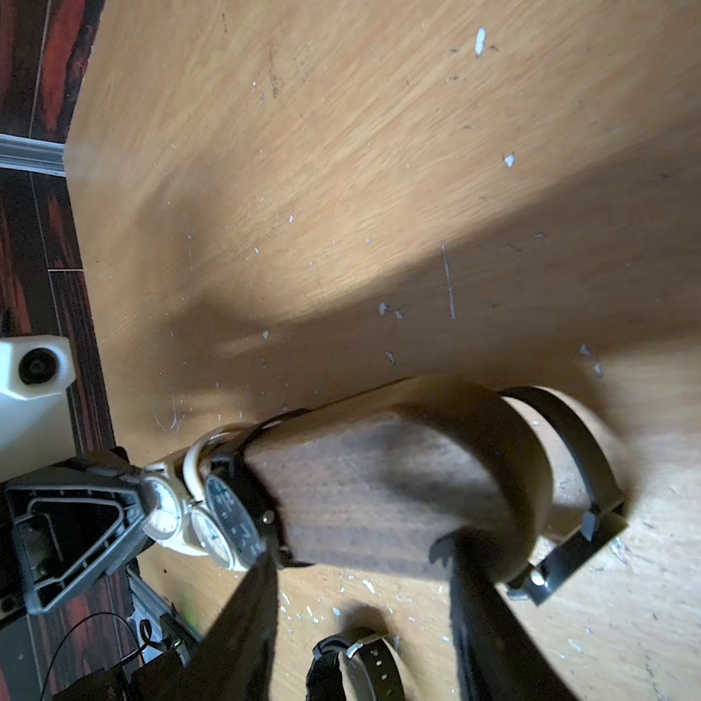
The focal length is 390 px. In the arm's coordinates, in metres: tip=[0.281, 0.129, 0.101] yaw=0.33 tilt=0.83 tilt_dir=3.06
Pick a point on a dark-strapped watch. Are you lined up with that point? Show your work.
Dark-strapped watch: at (371, 665)
Spot straight below the gripper: (355, 571)
Error right in the image ≈ -0.070 m (measured in the arm's xy plane; from this camera angle, the point appears right of the landing spot)
Error up in the image ≈ -0.139 m
Image right, in the arm's axes = (cos(yaw), sin(yaw)) = (cos(0.33), sin(0.33)) = (0.946, 0.324)
Image up, in the arm's axes = (-sin(yaw), cos(yaw)) = (-0.324, 0.946)
Move = error right × image right + error up × image up = -0.070 × (0.946, 0.324) + (-0.139) × (-0.324, 0.946) = (-0.021, -0.154) m
New position = tip + move = (0.281, 0.129) + (-0.021, -0.154) = (0.260, -0.025) m
Length of the move = √((-0.021)² + (-0.154)²) = 0.155 m
Lined up (within 0.02 m)? 0.155 ≥ 0.02, so no
